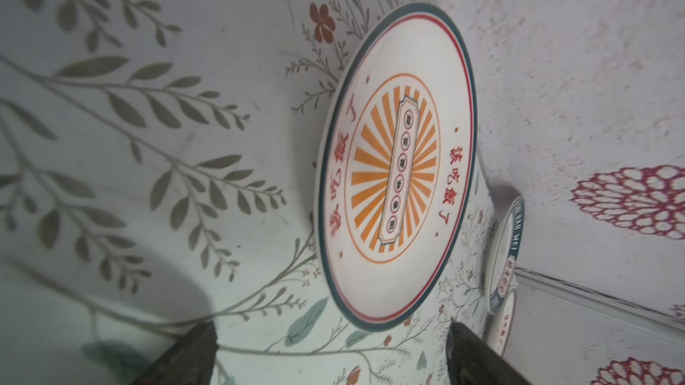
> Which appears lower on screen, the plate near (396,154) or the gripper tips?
The gripper tips are lower in the picture.
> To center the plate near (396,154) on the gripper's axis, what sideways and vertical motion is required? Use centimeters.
It's 4.3 cm right and 3.5 cm up in the gripper's frame.
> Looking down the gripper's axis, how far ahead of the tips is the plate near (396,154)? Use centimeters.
9.0 cm ahead.
